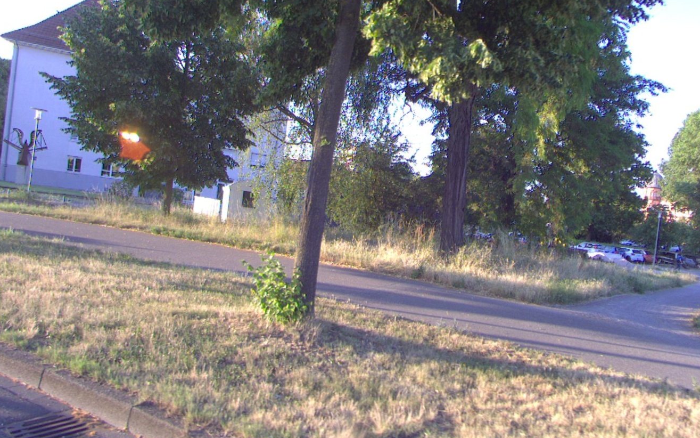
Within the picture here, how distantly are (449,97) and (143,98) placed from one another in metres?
14.7

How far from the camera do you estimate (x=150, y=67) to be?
16.2m

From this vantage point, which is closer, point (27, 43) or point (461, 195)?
point (461, 195)

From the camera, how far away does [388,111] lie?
2493cm

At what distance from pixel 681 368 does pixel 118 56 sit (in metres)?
16.0

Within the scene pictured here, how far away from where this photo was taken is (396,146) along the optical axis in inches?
990

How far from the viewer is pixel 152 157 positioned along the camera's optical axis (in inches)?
661

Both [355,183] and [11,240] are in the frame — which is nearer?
[11,240]

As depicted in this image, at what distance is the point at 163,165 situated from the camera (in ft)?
55.6

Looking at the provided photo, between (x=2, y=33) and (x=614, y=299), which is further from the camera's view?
(x=2, y=33)

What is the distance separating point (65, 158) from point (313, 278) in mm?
49589

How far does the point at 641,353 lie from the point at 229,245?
415 inches

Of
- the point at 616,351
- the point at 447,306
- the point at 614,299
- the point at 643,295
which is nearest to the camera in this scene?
the point at 616,351

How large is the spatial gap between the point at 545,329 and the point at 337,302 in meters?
3.36

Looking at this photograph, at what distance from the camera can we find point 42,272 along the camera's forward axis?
312 inches

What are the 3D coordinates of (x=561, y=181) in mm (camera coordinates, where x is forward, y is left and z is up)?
(20729, -8651, 1453)

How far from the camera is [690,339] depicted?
344 inches

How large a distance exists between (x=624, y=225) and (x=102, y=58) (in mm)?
61444

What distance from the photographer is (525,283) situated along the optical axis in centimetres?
1142

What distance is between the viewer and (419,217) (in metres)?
22.9

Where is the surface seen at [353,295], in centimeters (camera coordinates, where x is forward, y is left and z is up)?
(918, -8, -128)

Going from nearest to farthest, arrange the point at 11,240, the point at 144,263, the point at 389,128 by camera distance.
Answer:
the point at 144,263
the point at 11,240
the point at 389,128

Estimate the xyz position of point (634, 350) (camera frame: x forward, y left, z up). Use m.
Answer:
(7.46, -4.24, -1.89)
